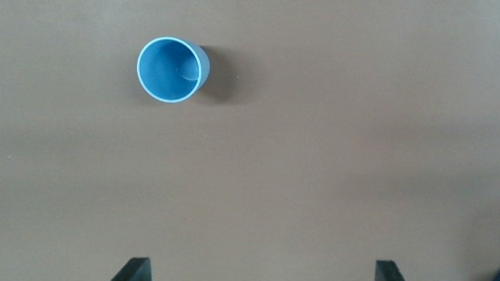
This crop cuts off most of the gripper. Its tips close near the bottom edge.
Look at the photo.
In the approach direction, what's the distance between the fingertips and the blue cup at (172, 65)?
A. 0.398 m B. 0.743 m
A. 0.398 m
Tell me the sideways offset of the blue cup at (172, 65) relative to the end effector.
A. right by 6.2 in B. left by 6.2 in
B. left by 6.2 in
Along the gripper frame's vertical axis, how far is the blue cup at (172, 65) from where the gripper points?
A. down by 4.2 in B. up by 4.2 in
B. up by 4.2 in
